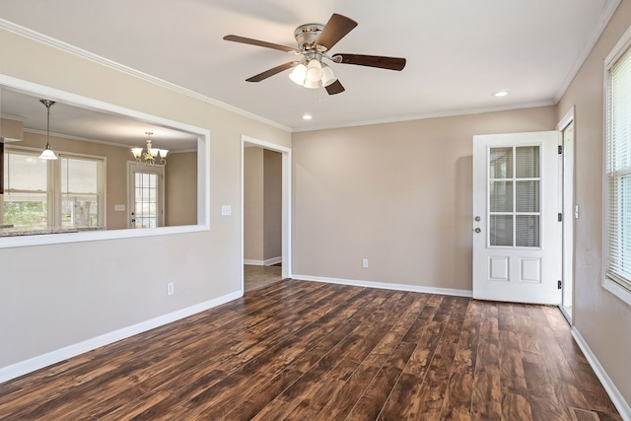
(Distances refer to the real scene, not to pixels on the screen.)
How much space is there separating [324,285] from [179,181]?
4.63 meters

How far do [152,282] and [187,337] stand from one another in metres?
0.70

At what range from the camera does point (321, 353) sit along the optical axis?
2881mm

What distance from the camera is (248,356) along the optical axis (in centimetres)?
282

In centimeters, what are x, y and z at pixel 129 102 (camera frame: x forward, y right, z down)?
(327, -173, -101)

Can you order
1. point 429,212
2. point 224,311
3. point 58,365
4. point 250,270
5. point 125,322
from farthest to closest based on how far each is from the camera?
point 250,270 → point 429,212 → point 224,311 → point 125,322 → point 58,365

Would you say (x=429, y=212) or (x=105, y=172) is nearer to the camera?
(x=429, y=212)

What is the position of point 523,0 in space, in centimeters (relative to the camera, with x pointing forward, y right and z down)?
(215, 127, -129)

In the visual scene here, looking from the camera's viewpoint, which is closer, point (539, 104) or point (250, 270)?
point (539, 104)

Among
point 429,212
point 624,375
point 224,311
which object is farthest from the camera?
point 429,212

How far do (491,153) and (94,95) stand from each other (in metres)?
4.34

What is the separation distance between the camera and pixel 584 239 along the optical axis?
2871 mm

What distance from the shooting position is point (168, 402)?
217 cm

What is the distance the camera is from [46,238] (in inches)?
106

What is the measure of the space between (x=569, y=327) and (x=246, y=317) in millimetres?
3229

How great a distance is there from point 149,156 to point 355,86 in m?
3.80

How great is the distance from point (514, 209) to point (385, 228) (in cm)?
165

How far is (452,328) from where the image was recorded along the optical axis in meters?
3.43

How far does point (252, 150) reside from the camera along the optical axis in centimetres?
708

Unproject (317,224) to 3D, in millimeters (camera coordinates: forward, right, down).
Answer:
(5629, 40, 221)

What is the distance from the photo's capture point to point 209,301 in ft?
13.8

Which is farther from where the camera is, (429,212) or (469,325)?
(429,212)

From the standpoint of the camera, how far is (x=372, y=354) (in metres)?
2.86
